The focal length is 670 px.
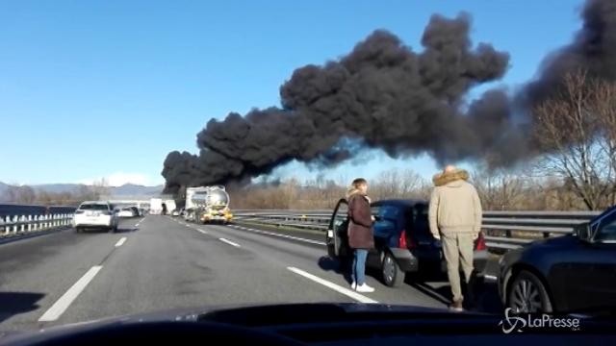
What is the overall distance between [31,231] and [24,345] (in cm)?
2765

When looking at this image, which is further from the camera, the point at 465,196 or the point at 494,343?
the point at 465,196

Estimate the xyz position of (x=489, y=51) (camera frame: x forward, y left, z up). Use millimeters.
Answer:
(42062, -11398, 7649)

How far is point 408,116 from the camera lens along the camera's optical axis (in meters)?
40.7

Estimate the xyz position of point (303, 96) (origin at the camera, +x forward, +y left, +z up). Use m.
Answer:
(46.88, 0.30, 5.36)

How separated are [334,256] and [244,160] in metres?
40.5

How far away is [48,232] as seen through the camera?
93.4 feet

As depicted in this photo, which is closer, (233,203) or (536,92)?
(536,92)

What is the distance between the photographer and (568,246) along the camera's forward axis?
6168mm

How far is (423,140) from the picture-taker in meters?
39.9

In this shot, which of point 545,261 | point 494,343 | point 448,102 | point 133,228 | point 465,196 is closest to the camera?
point 494,343

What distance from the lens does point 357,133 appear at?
4491 centimetres

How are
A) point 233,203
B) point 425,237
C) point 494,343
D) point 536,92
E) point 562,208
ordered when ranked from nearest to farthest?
point 494,343, point 425,237, point 562,208, point 536,92, point 233,203

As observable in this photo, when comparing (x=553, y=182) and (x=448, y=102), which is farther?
(x=448, y=102)

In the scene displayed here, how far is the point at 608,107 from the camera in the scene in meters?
18.5

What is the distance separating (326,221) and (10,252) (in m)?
12.3

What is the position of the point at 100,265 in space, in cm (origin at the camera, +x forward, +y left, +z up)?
(1305, 404, -181)

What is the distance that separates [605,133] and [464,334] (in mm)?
17401

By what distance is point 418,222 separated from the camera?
9.77m

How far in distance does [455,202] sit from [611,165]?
11953 millimetres

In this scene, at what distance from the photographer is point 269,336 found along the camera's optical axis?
1.64 meters

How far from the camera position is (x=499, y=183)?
23.3 meters

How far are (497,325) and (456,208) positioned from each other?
16.4ft
